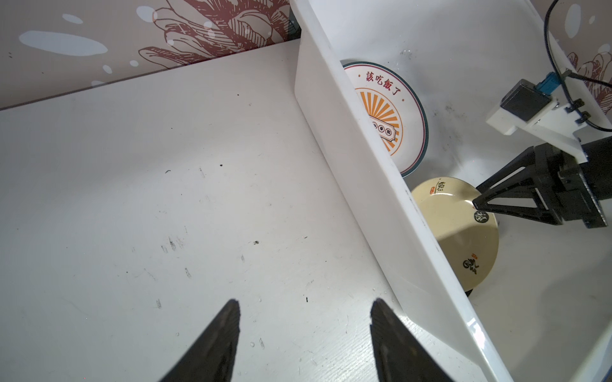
In the approach direction, what's the distance between the fingertips and the orange sunburst plate at (387, 112)?
293 millimeters.
Tell me the horizontal and vertical moves to align the end effector with the orange sunburst plate at (387, 112).
Right: 137 millimeters, then up: 32 millimeters.
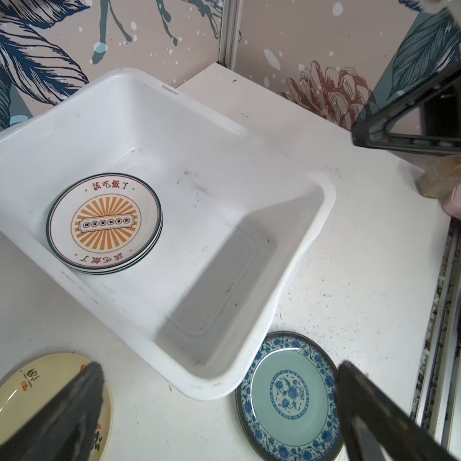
In the approach direction, what's the distance between the fingertips and the orange sunburst plate at (103, 224)?
333 millimeters.
Tell me the horizontal and vertical moves to align the end effector with the pale yellow plate at (30, 398).
Left: 234 millimeters, then down: 244 millimeters.
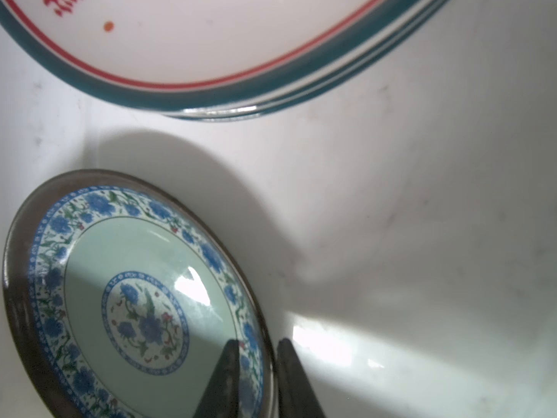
In the approach direction, what's the distance between the fingertips and the teal patterned plate at (130, 297)?
35 millimeters.
